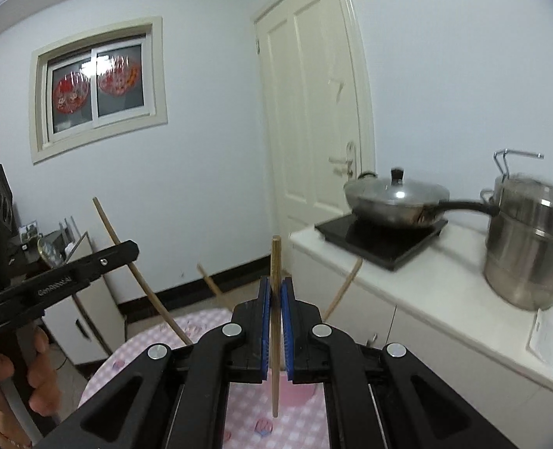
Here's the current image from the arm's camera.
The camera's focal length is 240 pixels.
What's the spatial distance between pixel (395,331) and pixel (299,358)? (in inches) Just the number.
=> 18.6
Of pixel (307,405) and pixel (395,331), which one is farther from the camera?
=> pixel (395,331)
Estimate the distance that separates pixel (454,179) and pixel (169,47). (in inches) Just the number.
=> 70.4
Which is nearer in depth, pixel (454,179) or pixel (169,47)?
=> pixel (454,179)
Can you see whether pixel (299,358) or pixel (208,102) is farther from the camera?
=> pixel (208,102)
Can you tell how far pixel (215,277) is from the camera? (in inches) Just the number.
=> 71.8
